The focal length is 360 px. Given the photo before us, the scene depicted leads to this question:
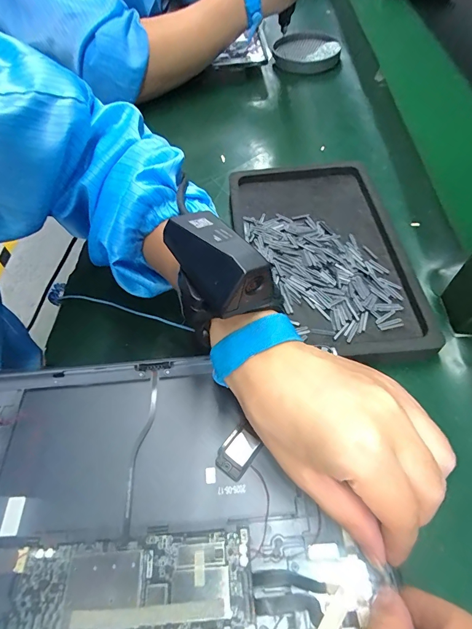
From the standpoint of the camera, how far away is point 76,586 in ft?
0.608

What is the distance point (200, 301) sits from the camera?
0.193 meters

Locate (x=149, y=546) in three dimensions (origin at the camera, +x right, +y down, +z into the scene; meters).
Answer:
(-0.046, 0.125, 0.195)

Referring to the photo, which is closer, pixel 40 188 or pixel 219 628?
pixel 219 628

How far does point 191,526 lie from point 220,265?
14.4 centimetres

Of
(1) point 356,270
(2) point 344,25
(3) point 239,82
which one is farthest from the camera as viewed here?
(2) point 344,25

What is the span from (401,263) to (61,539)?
1.080ft

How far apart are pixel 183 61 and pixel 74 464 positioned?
65.8 cm

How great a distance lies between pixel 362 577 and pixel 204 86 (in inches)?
27.18

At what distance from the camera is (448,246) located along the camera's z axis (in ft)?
1.159

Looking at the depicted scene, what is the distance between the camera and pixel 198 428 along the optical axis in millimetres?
238

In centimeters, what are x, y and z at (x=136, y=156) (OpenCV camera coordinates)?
(-6.9, -11.0, 25.1)

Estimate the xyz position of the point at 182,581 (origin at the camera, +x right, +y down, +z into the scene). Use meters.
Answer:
(-0.027, 0.136, 0.185)

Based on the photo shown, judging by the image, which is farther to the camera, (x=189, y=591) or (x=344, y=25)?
(x=344, y=25)

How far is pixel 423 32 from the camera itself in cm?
67.6

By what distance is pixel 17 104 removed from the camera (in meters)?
0.216

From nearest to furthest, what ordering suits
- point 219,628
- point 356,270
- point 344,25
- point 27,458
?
1. point 219,628
2. point 27,458
3. point 356,270
4. point 344,25

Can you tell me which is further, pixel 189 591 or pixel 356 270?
pixel 356 270

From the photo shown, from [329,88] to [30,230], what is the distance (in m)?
0.496

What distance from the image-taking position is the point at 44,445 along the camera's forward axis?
0.776 feet

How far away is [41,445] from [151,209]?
6.76 inches

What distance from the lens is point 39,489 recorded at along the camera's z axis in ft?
0.719

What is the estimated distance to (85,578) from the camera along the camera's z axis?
0.614 feet
